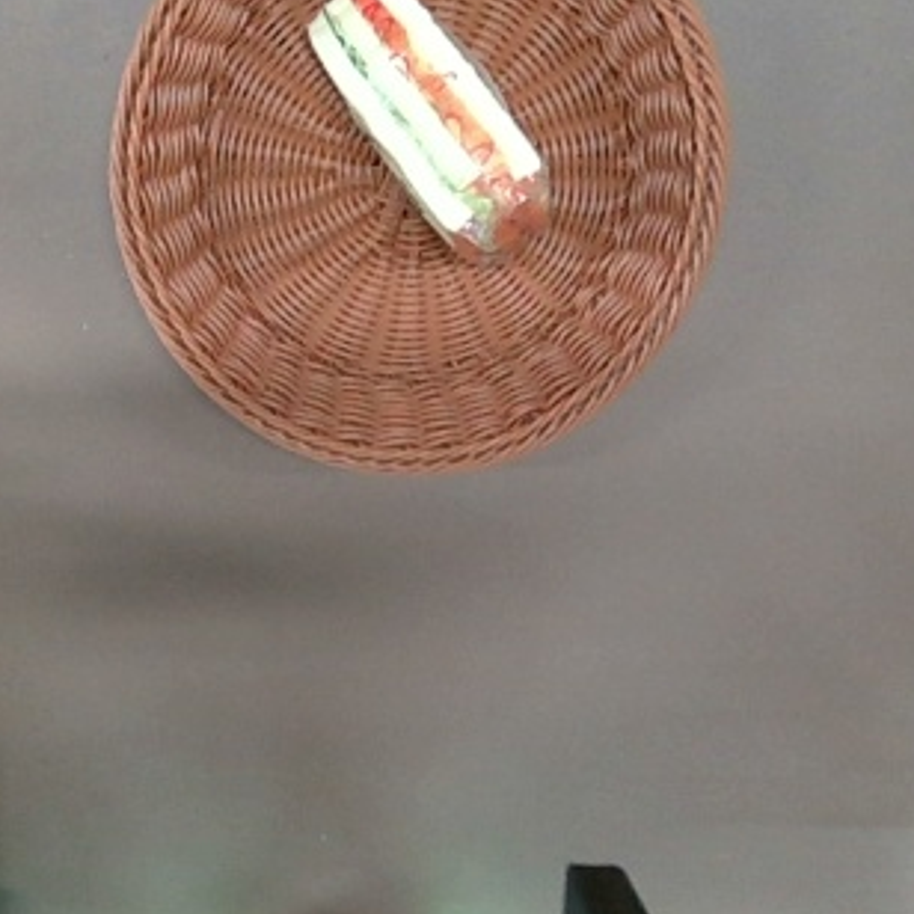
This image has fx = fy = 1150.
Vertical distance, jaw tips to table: 492 millimeters
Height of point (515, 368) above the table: 23 millimeters
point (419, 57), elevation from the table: 83 millimeters
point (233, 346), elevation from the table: 34 millimeters
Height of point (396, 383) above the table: 19 millimeters
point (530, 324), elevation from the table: 17 millimeters
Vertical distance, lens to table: 626 millimeters
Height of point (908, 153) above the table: 0 millimeters
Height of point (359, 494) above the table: 0 millimeters
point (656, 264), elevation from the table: 44 millimeters
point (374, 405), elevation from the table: 30 millimeters
